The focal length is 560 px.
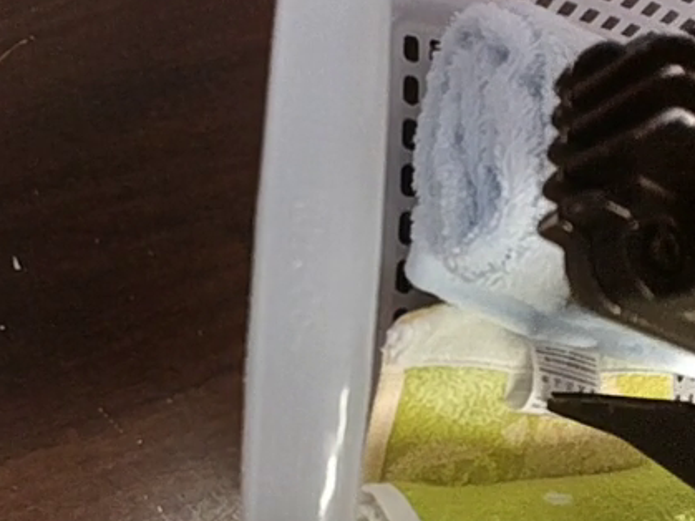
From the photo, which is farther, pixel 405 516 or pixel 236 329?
pixel 236 329

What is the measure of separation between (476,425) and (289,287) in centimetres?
11.5

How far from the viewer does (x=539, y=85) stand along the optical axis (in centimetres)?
12.0

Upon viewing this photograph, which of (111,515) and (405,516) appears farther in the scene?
(111,515)

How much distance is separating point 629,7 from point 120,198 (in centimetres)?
19.5

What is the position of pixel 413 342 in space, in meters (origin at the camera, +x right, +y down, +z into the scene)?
(0.019, 0.023, 0.155)

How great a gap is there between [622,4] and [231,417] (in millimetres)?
203

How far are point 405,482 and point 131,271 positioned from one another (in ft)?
0.352

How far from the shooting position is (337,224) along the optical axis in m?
0.071

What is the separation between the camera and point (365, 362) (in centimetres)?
7.3

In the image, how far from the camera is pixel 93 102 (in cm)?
16.4

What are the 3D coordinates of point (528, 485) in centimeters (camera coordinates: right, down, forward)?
(5.4, 6.5, 14.8)

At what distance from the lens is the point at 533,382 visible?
0.526 feet

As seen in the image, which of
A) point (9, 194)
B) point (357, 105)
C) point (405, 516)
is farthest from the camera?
point (9, 194)

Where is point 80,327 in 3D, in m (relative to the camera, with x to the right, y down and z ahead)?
(-0.084, 0.021, 0.162)

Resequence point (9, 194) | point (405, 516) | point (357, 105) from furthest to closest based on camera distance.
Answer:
point (9, 194), point (405, 516), point (357, 105)

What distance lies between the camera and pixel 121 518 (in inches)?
6.43

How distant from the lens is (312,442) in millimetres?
70

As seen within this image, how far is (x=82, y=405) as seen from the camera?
161mm

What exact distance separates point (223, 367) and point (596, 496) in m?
0.121

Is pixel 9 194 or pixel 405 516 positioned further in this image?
pixel 9 194

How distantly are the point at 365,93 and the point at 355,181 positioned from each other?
0.48 inches

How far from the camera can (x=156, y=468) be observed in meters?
0.167
